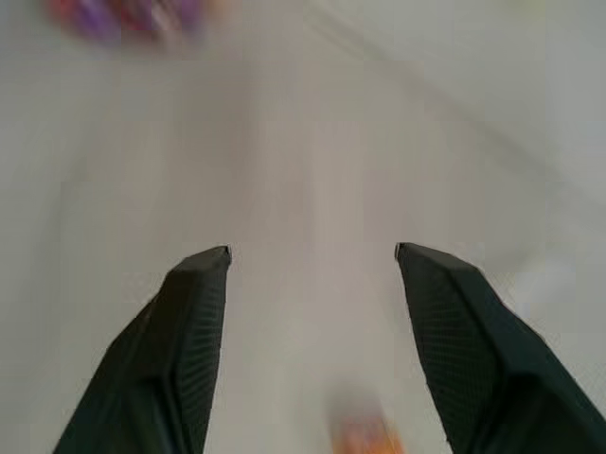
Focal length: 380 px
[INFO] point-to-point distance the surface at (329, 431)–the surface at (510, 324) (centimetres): 10.4
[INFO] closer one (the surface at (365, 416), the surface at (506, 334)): surface at (506, 334)
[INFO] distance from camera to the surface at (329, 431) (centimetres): 14.3
